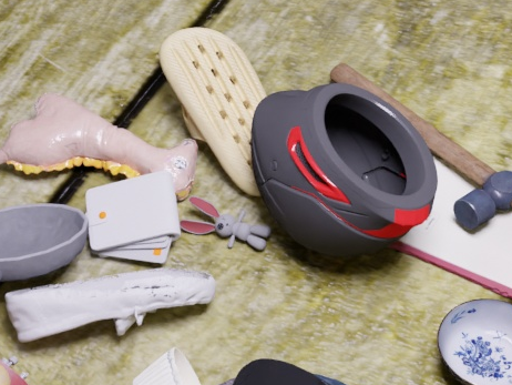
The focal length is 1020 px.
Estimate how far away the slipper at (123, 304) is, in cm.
119.6
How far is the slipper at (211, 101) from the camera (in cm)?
134.1
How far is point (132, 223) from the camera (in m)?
1.248
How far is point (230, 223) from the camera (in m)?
1.247
